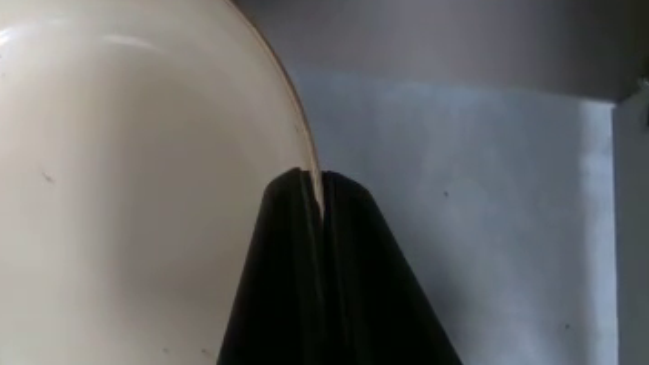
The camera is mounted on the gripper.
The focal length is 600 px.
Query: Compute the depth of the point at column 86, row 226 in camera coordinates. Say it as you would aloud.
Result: One hundred sixty-three millimetres.
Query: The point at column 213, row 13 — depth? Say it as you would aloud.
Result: One hundred forty-three millimetres.
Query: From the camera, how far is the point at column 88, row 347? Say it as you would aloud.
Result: One hundred sixty millimetres.
